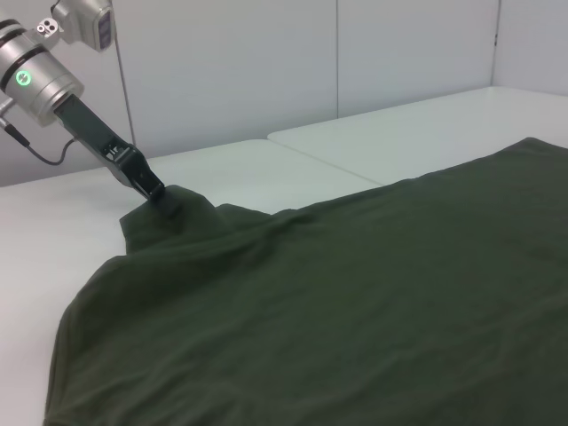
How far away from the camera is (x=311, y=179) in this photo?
704mm

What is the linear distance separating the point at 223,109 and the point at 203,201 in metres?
0.376

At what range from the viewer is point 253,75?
0.922m

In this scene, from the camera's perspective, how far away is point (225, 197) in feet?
2.166

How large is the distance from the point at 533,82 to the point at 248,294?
930 mm

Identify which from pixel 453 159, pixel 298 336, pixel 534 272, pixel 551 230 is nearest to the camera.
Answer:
pixel 298 336

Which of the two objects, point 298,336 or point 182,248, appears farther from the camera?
point 182,248

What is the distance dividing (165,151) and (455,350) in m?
0.638

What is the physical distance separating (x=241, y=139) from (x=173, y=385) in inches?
25.68

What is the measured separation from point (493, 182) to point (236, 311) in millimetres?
391

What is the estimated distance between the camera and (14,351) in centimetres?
39.7

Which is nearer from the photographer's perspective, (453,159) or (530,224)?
(530,224)

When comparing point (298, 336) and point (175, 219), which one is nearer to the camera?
point (298, 336)

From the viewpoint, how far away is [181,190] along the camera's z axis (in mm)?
593

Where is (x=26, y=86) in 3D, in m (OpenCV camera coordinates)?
(-0.257, -0.125, 0.530)

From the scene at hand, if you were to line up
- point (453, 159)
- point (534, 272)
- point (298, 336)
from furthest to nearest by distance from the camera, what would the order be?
point (453, 159)
point (534, 272)
point (298, 336)

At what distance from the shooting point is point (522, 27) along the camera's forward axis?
1.104 meters

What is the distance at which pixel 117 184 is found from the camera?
728 mm

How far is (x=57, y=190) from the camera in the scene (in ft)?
2.356

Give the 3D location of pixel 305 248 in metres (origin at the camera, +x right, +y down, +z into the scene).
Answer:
(0.016, 0.032, 0.510)

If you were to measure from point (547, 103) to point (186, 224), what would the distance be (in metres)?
0.795

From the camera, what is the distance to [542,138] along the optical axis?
82.7cm

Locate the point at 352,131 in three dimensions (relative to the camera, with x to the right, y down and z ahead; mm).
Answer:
(109, -142, 923)
